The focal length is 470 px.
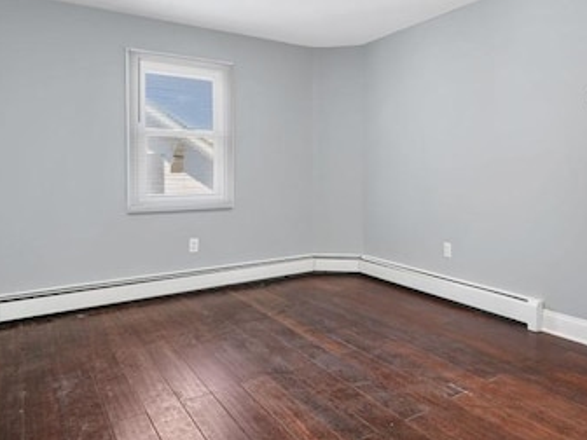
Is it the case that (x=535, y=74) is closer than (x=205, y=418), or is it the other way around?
(x=205, y=418)

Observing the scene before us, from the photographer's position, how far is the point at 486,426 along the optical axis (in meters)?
1.93

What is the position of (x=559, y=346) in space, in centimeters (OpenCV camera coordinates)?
(161, 76, 269)

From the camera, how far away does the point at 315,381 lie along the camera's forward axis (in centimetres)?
248

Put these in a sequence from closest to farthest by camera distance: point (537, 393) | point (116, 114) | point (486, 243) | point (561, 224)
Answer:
point (537, 393), point (561, 224), point (486, 243), point (116, 114)

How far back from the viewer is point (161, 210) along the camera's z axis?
420cm

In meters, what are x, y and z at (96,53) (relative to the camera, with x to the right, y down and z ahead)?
(-1.49, -1.32, 3.88)

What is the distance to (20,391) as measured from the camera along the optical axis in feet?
8.51

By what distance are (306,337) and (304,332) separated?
10 centimetres

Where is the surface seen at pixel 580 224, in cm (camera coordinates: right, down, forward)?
(177, 3, 267)

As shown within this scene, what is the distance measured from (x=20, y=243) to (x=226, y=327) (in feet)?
5.37

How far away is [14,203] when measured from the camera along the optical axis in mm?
3752

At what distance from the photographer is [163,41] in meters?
4.08

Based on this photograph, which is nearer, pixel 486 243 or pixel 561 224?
pixel 561 224

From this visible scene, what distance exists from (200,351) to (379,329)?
3.72ft

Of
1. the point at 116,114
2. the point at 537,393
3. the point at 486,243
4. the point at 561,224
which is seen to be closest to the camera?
the point at 537,393

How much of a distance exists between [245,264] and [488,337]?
238 cm

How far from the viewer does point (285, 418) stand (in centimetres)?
214

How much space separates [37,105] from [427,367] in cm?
327

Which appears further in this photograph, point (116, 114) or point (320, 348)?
point (116, 114)

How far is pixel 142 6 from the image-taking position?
12.2 ft

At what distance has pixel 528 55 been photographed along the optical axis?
290 cm

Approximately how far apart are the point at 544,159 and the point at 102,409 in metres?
2.80
